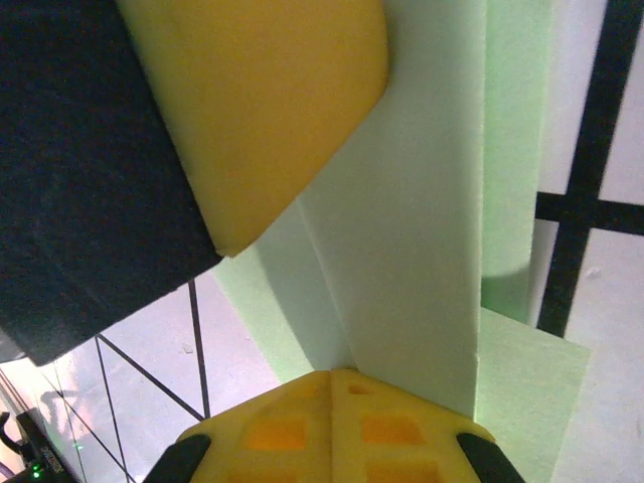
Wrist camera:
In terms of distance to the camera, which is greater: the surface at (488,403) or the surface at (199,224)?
surface at (488,403)
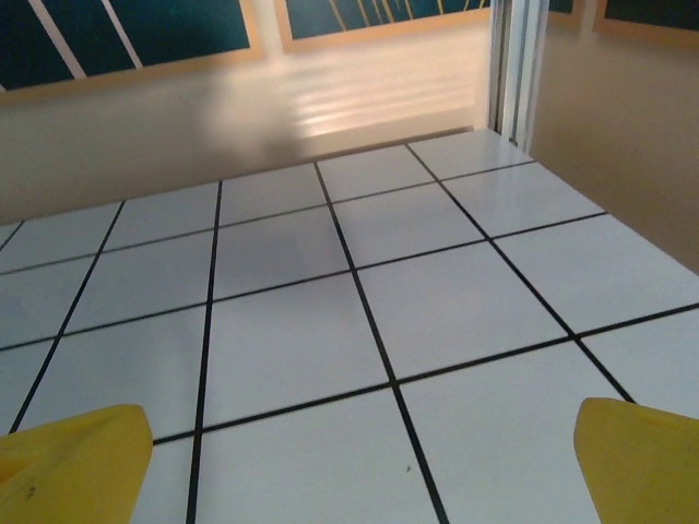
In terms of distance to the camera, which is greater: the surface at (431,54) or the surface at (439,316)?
surface at (431,54)
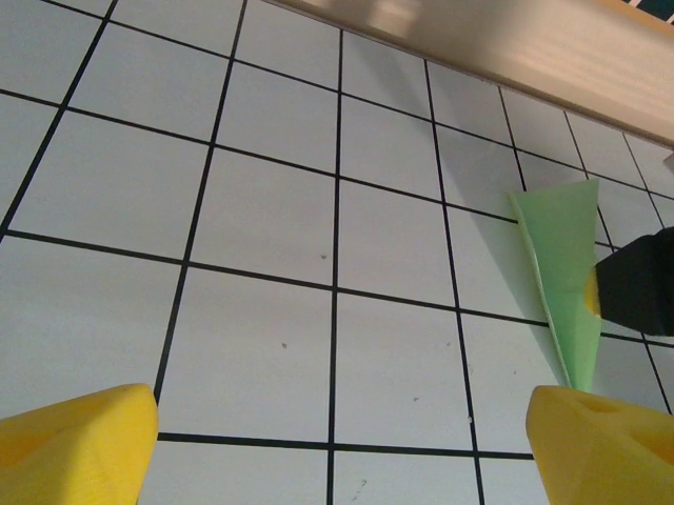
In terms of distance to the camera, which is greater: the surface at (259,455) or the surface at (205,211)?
surface at (205,211)
